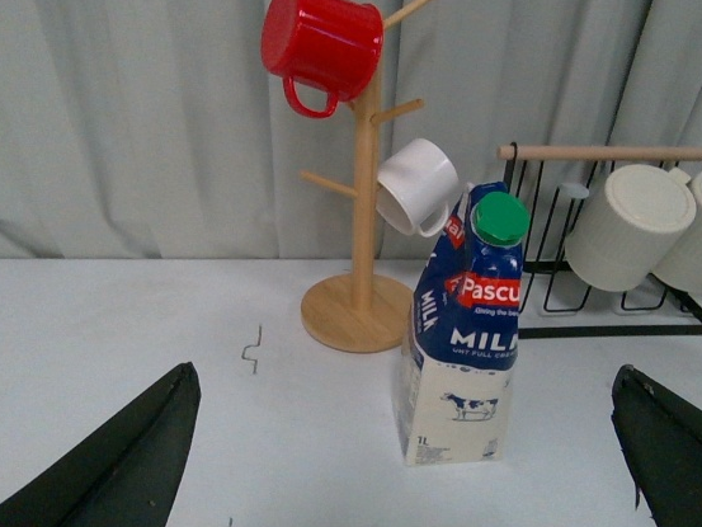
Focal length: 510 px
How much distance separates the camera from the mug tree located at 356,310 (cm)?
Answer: 52.2 cm
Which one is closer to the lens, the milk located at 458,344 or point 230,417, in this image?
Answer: The milk located at 458,344
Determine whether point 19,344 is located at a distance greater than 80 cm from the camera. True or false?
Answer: False
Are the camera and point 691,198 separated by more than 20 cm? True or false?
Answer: True
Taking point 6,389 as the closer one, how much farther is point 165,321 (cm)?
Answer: 8.2 cm
